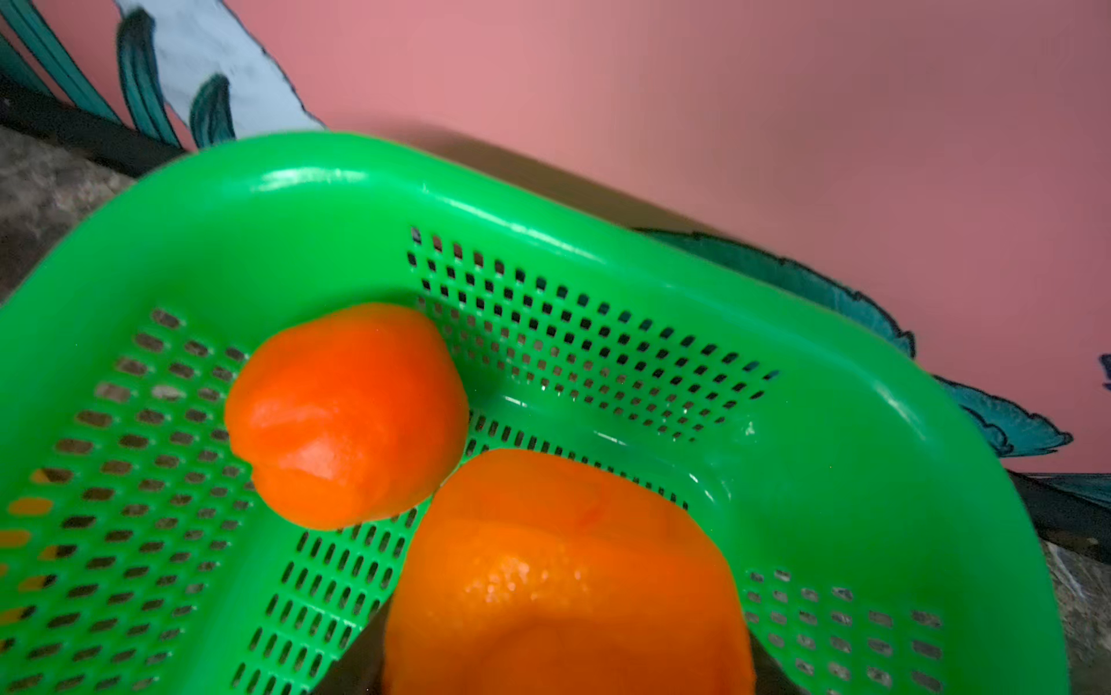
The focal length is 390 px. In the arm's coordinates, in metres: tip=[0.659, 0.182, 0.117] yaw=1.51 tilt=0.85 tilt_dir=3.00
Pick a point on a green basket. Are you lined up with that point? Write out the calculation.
Green basket: pixel (638, 363)
Where the gripper would land if it went straight down: (552, 579)
Gap right in the picture ≈ 0.035 m
Gap up in the picture ≈ 0.065 m
Picture right, in the arm's axes = (cos(yaw), sin(yaw)) = (cos(1.51), sin(1.51)) = (0.061, 0.998)
Picture up, in the arm's axes = (-sin(yaw), cos(yaw)) = (-0.998, 0.061)
Move = gap right × picture right + gap up × picture up = 0.035 × (0.061, 0.998) + 0.065 × (-0.998, 0.061) = (-0.063, 0.039) m
Goal = tip + move = (0.659, 0.182) + (-0.063, 0.039) = (0.596, 0.221) m
Distance to move = √((-0.063)² + 0.039²) = 0.074 m
Lined up (within 0.02 m)? 0.074 ≥ 0.02, so no
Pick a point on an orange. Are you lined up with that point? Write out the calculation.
Orange: pixel (345, 413)
Where the gripper would land if it went straight down: (552, 579)
Gap right in the picture ≈ -0.062 m
Gap up in the picture ≈ 0.039 m
Picture right, in the arm's axes = (cos(yaw), sin(yaw)) = (cos(1.51), sin(1.51)) = (0.061, 0.998)
Picture up, in the arm's axes = (-sin(yaw), cos(yaw)) = (-0.998, 0.061)
Move = gap right × picture right + gap up × picture up = -0.062 × (0.061, 0.998) + 0.039 × (-0.998, 0.061) = (-0.043, -0.059) m
Goal = tip + move = (0.659, 0.182) + (-0.043, -0.059) = (0.616, 0.123) m
Distance to move = √((-0.043)² + (-0.059)²) = 0.073 m
Lined up (within 0.02 m)? 0.073 ≥ 0.02, so no
